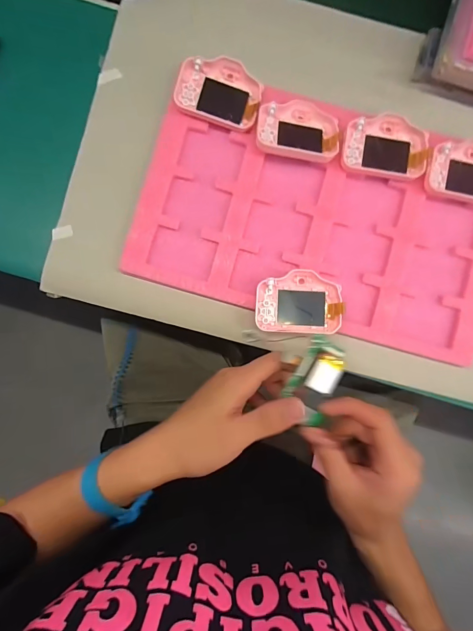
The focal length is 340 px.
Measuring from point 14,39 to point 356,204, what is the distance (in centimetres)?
40.4

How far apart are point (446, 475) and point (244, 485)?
1.211 m

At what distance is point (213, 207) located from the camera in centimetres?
35.1

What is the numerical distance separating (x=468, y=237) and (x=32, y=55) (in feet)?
1.678

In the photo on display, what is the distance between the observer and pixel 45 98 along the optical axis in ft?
1.304

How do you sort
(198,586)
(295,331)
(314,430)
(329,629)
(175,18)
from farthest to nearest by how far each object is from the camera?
(175,18)
(295,331)
(314,430)
(198,586)
(329,629)

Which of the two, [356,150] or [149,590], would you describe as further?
[356,150]

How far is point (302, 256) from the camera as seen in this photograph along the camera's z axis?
0.352 meters

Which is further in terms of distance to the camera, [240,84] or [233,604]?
[240,84]

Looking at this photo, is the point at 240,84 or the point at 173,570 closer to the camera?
the point at 173,570

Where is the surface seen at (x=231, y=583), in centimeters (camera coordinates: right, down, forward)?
(-0.4, 18.6, 23.6)

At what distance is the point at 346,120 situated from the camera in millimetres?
348

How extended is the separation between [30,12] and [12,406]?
1310 millimetres

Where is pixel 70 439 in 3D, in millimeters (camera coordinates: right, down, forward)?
(-697, 522, 1430)

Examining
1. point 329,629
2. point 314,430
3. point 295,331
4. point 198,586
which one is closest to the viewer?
point 329,629

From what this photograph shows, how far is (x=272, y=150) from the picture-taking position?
13.51 inches

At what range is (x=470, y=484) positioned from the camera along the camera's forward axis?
1.201 meters

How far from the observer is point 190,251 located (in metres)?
0.349

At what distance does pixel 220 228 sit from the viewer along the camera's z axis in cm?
35.0

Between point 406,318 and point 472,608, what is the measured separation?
145.0cm

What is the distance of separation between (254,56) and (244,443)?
412 millimetres

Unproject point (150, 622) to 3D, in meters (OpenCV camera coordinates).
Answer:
(-0.049, 0.175, 0.194)

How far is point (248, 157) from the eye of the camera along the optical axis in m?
0.353
